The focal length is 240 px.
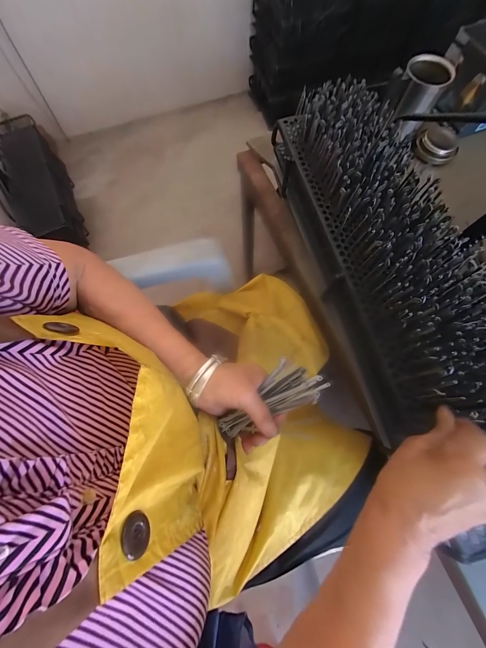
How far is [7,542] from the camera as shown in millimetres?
111

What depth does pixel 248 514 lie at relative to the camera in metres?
0.281

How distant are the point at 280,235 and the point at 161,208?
36.52 inches

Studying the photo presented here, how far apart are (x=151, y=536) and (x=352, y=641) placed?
154mm

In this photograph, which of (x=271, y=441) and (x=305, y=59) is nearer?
(x=271, y=441)

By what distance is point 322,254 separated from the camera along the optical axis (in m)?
0.376

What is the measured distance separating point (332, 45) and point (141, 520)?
145.3 cm

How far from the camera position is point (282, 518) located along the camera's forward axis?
306 mm

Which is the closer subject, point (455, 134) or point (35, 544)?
point (35, 544)

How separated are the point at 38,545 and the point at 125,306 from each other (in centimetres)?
20.1

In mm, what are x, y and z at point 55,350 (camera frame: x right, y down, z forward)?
(-149, 21, 193)

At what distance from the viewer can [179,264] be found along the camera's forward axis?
1.146 feet

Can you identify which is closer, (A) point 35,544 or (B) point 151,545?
(A) point 35,544

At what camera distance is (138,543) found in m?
0.162

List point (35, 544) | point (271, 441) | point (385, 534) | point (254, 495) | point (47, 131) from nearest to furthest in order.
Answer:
1. point (35, 544)
2. point (385, 534)
3. point (254, 495)
4. point (271, 441)
5. point (47, 131)

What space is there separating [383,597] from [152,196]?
1.361 metres

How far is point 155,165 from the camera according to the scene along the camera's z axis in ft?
3.582

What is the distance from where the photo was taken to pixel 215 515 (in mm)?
242

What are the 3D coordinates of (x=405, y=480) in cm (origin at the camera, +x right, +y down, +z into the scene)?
(12.9, 12.4, 19.3)

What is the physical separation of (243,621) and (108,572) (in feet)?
1.389

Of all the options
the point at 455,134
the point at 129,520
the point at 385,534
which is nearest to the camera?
the point at 129,520

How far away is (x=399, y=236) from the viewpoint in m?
0.278

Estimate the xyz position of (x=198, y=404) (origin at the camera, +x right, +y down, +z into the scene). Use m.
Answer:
(-0.049, 0.089, 0.267)
